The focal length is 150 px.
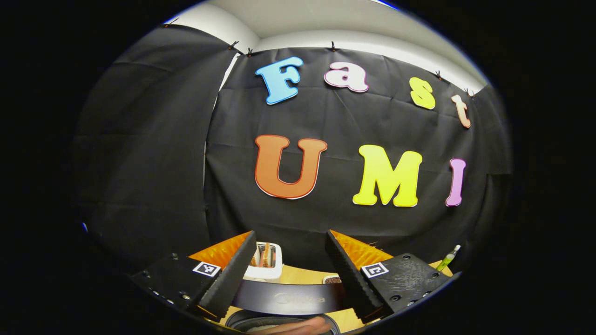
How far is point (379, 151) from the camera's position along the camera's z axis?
604 mm

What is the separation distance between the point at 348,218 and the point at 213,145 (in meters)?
0.76

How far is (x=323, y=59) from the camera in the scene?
64.3cm

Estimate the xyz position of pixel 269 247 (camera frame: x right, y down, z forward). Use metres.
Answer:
(-0.095, 0.313, 0.445)

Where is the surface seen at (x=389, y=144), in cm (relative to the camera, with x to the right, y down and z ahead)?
(43.6, -13.0, 59.9)

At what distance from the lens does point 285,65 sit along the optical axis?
25.58 inches

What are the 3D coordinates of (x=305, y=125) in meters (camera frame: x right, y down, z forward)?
(0.041, -0.226, 0.656)

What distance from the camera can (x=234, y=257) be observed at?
0.09 m

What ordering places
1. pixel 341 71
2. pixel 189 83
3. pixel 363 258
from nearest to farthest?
pixel 363 258 → pixel 189 83 → pixel 341 71

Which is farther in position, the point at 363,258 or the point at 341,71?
the point at 341,71

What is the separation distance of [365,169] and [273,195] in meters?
0.43

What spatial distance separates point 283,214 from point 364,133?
558mm

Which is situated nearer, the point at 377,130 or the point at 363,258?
the point at 363,258

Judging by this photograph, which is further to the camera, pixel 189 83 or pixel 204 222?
pixel 204 222

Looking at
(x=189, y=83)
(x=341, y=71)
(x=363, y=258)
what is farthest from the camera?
(x=341, y=71)

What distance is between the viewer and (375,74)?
58.5cm

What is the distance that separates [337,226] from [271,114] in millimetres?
678

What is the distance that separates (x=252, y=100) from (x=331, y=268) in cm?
108.2

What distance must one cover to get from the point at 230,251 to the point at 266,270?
1.136ft

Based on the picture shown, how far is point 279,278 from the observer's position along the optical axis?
1.040 ft

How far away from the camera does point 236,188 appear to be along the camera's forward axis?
0.65 metres

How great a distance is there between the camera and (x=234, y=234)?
660 millimetres

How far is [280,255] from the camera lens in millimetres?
426
